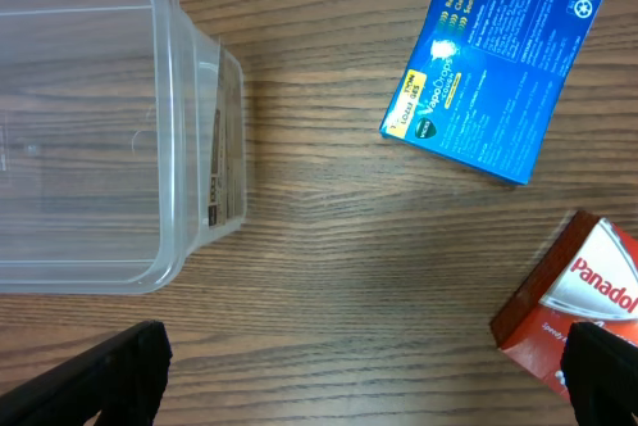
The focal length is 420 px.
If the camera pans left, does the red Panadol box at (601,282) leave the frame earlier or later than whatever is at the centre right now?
Earlier.
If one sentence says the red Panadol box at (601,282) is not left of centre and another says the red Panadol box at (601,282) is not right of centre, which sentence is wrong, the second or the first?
The second.
